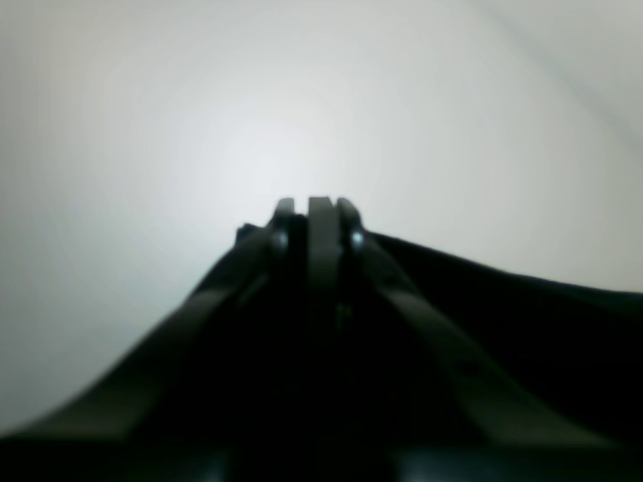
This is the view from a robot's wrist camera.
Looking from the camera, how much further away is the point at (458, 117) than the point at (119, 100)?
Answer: roughly 3.9 cm
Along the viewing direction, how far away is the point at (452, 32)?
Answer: roughly 26.6 cm
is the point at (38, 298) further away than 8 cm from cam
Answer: yes
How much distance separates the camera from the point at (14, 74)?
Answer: roughly 19.5 cm
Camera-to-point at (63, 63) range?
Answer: roughly 20.3 cm
